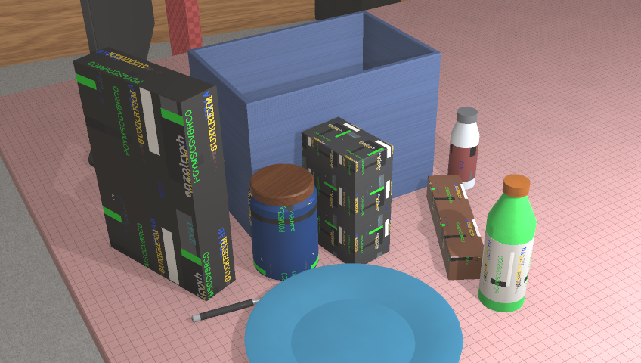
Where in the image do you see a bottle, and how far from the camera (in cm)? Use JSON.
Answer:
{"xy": [508, 247], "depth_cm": 91.1}

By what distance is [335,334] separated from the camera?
36.64 inches

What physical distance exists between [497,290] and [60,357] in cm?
153.6

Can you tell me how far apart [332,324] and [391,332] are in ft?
0.24

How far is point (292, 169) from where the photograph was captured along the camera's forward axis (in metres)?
1.00

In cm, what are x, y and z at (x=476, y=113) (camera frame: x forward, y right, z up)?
(114.4, 22.9, 10.0)

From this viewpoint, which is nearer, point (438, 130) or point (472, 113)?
point (472, 113)

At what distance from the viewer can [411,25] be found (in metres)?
1.78

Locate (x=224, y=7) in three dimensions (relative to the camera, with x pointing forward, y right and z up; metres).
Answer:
(4.021, -0.496, 0.897)

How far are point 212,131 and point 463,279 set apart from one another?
0.38m

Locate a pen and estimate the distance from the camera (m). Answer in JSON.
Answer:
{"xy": [224, 310], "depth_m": 0.966}

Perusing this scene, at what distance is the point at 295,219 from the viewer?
968 millimetres

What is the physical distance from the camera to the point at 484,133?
134.6 cm

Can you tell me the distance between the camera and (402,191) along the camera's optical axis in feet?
3.89

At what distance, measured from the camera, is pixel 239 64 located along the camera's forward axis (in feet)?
3.82

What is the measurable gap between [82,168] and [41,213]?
132 mm

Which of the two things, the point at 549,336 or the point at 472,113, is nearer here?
the point at 549,336

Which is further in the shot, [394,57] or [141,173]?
[394,57]

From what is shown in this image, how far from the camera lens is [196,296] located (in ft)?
3.28
